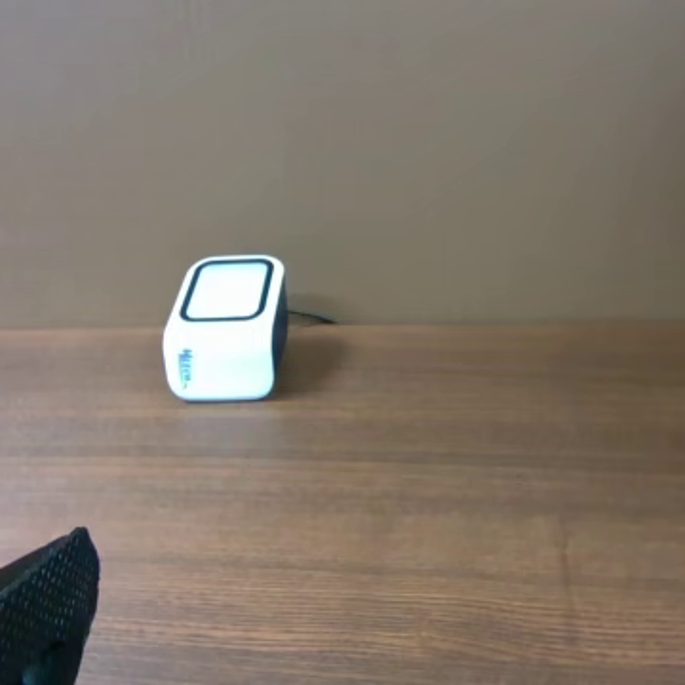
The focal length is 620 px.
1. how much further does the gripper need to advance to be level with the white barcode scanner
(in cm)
around 38.0 centimetres
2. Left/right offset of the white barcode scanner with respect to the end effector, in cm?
13.9 centimetres to the left
